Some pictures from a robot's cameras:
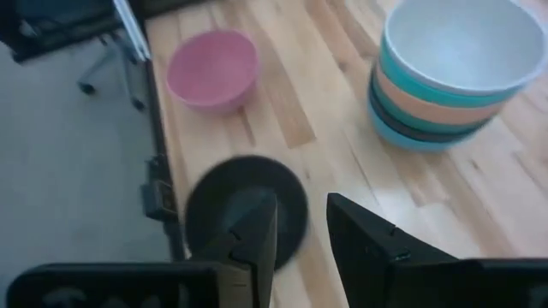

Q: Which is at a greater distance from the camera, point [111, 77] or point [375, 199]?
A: point [111, 77]
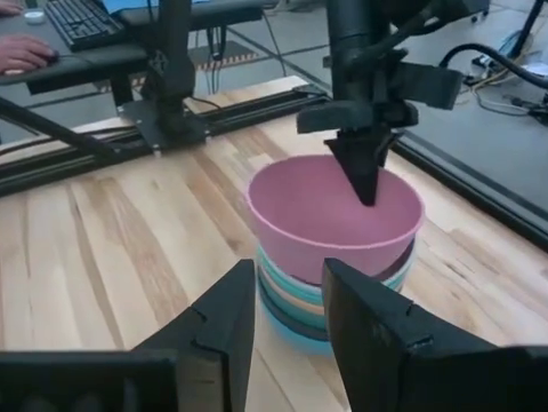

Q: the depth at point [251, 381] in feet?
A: 1.3
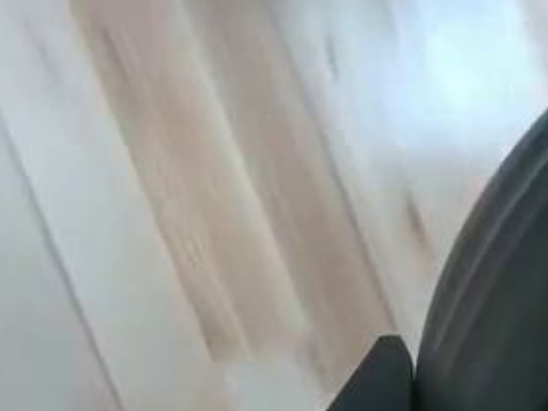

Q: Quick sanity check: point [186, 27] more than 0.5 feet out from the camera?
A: Yes.
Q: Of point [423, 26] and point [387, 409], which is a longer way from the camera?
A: point [423, 26]
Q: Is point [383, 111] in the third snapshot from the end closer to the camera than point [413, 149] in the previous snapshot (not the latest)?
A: Yes.
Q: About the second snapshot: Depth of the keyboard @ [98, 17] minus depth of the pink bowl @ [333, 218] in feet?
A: 2.2
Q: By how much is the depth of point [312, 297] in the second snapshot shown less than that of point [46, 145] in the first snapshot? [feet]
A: 3.9
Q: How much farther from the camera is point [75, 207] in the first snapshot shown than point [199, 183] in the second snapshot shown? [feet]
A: 2.2
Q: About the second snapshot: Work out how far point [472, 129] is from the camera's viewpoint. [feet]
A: 8.7
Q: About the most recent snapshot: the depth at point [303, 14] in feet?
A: 0.9
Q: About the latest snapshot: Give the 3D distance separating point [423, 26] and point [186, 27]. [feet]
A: 0.3
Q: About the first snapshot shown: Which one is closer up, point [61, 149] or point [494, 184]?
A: point [494, 184]
